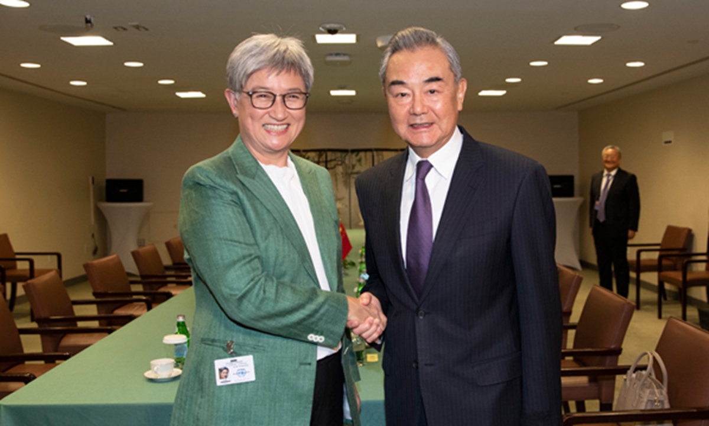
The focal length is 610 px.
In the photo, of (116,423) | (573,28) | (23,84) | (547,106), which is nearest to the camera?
(116,423)

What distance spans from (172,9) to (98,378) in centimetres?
315

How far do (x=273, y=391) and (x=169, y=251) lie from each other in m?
5.38

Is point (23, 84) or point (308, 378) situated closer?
point (308, 378)

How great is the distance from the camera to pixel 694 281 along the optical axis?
6770mm

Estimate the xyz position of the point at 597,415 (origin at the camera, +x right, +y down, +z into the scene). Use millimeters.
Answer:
(905, 753, 2273)

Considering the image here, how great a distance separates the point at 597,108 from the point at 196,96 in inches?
285

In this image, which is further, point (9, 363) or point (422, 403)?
point (9, 363)

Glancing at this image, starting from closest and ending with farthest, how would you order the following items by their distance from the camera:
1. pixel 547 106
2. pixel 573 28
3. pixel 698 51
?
pixel 573 28
pixel 698 51
pixel 547 106

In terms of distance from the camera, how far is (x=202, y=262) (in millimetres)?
1573

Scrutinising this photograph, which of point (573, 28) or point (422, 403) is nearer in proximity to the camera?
point (422, 403)

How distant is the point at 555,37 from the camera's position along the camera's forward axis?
5621 millimetres

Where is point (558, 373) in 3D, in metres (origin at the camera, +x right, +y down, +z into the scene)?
(0.54, 0.42, 1.60)

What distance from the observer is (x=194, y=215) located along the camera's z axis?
159cm

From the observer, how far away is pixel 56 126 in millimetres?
10102

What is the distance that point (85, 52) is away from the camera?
6.14m

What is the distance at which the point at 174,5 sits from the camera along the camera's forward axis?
4.43 m

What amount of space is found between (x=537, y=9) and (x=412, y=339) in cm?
373

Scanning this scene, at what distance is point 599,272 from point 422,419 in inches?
276

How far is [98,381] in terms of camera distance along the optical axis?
7.39 ft

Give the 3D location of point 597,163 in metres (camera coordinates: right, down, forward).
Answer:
(4.51, -0.93, 11.31)

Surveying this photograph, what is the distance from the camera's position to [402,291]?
1685mm

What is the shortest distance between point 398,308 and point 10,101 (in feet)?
29.2
